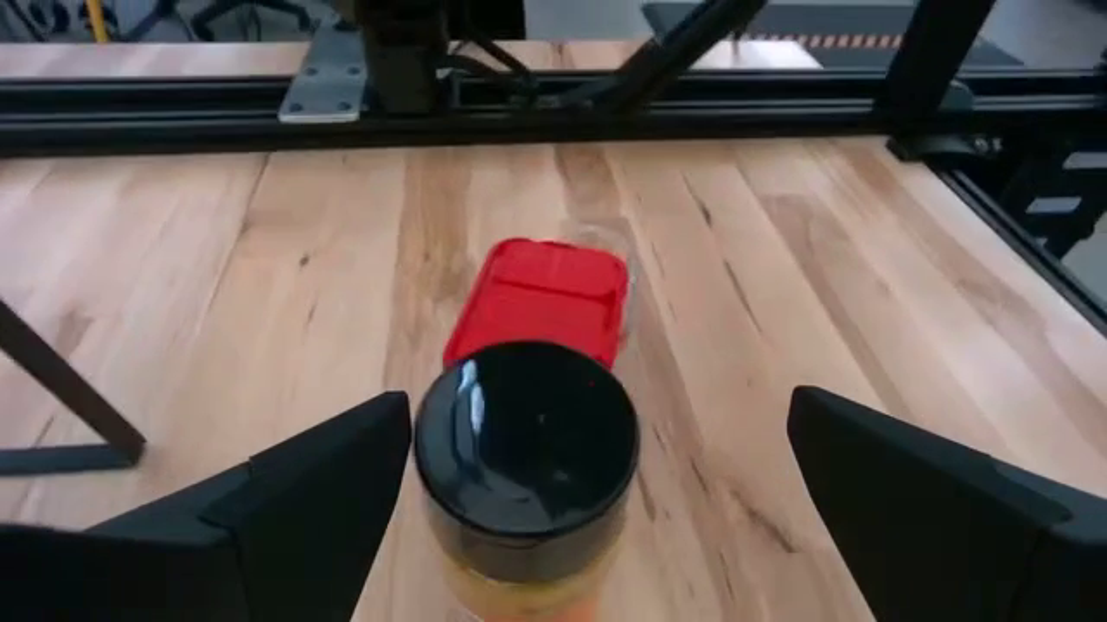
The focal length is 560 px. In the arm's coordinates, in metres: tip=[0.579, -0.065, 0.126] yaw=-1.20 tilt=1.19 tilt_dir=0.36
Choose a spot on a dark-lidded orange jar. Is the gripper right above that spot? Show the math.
Dark-lidded orange jar: pixel (524, 465)
Where the gripper would land: (609, 415)
Offset right in the picture ~ -0.016 m
Offset up in the picture ~ -0.011 m
Picture right, in the arm's axes = (cos(yaw), sin(yaw)) = (cos(-1.20), sin(-1.20)) = (0.362, -0.932)
Picture up, in the arm's axes = (-sin(yaw), cos(yaw)) = (0.932, 0.362)
Move = offset right * picture right + offset up * picture up = -0.016 * (0.362, -0.932) + (-0.011) * (0.932, 0.362) = (-0.016, 0.011) m
Goal = tip + move = (0.579, -0.065) + (-0.016, 0.011) = (0.563, -0.054) m
Distance to move = sqrt((-0.016)**2 + 0.011**2) = 0.019 m
Lined up (within 0.02 m)? 0.019 < 0.02, so yes
